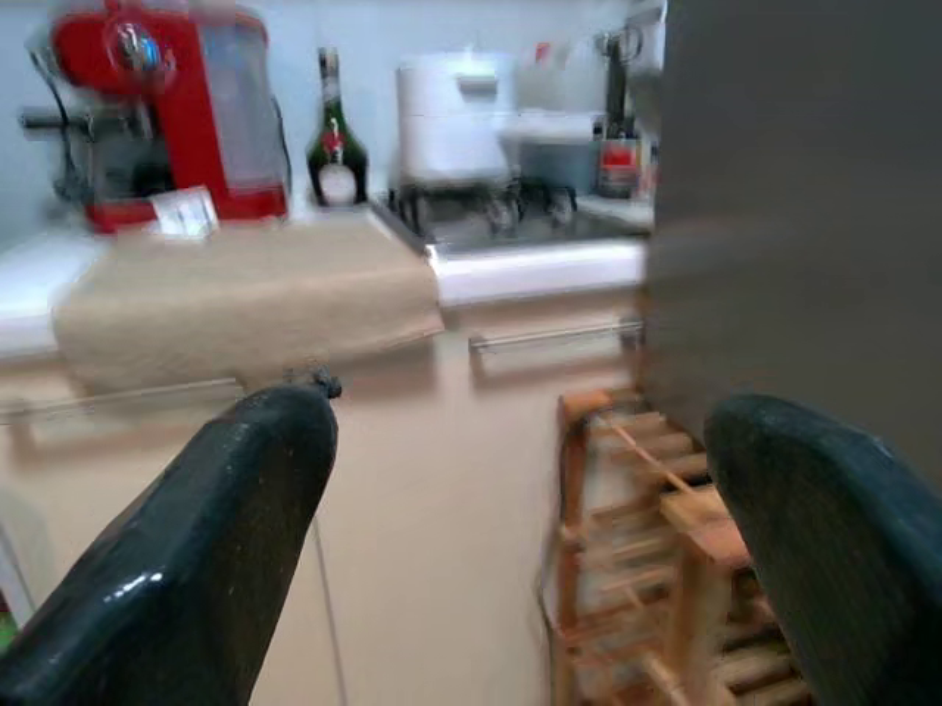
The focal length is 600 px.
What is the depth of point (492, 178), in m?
0.88
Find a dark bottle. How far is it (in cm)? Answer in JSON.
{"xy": [339, 162], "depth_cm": 93.3}
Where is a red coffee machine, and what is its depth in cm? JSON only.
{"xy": [192, 69], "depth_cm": 75.1}
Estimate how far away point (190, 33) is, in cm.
73.6
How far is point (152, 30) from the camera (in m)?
0.72
